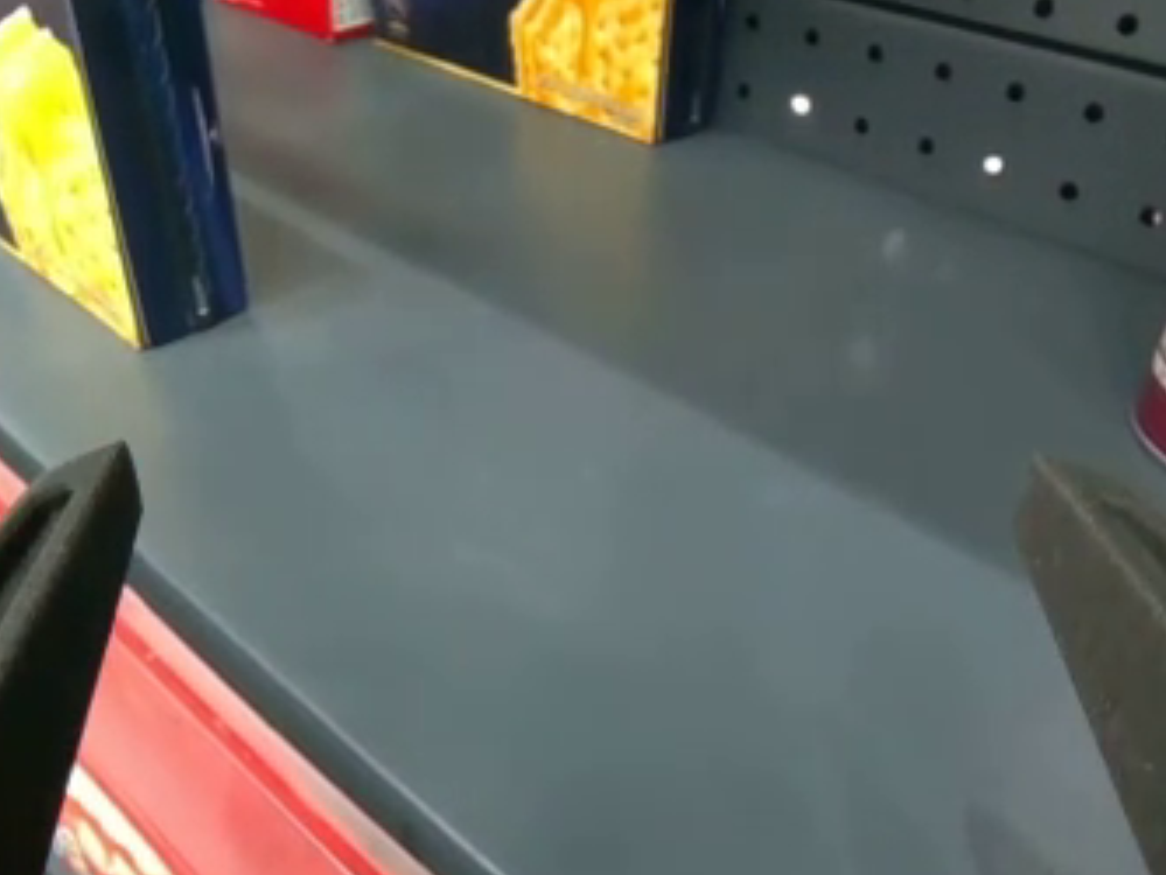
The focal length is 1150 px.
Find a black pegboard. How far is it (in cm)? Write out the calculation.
Location: (968, 85)
Edge pixels: (954, 208), (994, 38)
Span in the image = sqrt((994 - 954)^2 + (208 - 38)^2) = 175 px
Real span ≈ 5.6 cm
Depth = focal length * real span / span in the image = 1150 * 5.6 / 175 = 36.8 cm
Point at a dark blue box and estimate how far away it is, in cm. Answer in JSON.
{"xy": [71, 103], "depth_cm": 27.3}
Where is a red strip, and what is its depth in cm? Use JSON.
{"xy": [264, 782], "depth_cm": 21.5}
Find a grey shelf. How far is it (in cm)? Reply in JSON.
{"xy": [544, 278], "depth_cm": 35.9}
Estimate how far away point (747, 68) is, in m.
0.433
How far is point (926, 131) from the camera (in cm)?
40.0
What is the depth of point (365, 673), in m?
0.233
